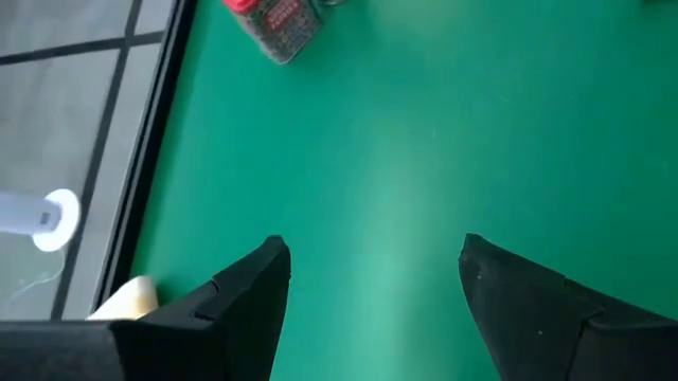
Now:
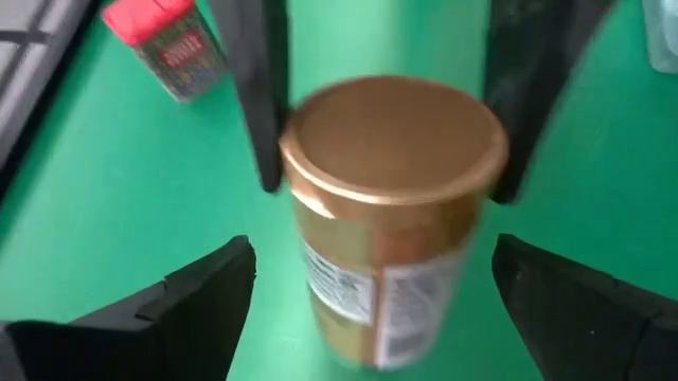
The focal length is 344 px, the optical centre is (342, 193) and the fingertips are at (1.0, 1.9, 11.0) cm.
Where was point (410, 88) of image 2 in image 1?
out of view
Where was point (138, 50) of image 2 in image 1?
[245, 16]
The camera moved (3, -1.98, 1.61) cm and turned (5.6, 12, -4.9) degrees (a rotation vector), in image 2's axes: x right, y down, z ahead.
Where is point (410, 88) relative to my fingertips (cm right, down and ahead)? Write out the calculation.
Same point in image 1: out of view, so can't triangulate
Depth ≈ 10.3 cm
Right of the camera = (x - centre x) × depth / focal length = (410 - 342) × 10.3 / 344 = 2.0 cm
Down from the camera = (y - centre y) × depth / focal length = (88 - 193) × 10.3 / 344 = -3.1 cm
Offset = (right, down, depth) - fingertips = (2.0, -3.1, 10.3) - (1.0, 1.9, 11.0) = (1.0, -5.0, -0.7) cm
Between the fingers? no
